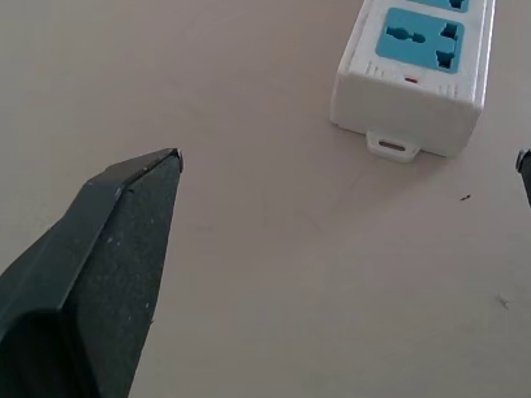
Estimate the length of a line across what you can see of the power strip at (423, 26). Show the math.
Physical size ≈ 5.6 cm
Edge pixels: (362, 9), (490, 45)
Size in pixels = sqrt((490 - 362)^2 + (45 - 9)^2) = 133 px
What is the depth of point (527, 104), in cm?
24.2
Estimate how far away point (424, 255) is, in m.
0.190
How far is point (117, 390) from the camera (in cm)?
7.1
